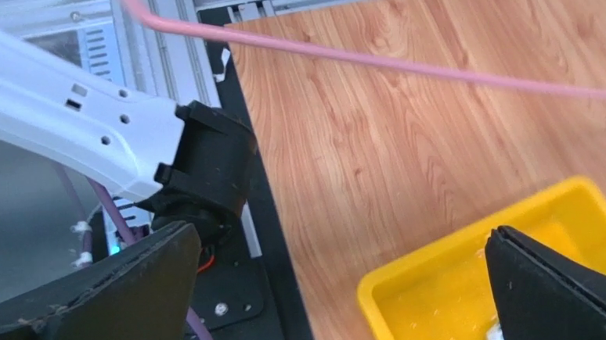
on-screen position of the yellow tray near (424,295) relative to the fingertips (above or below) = below
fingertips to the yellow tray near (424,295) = 34cm
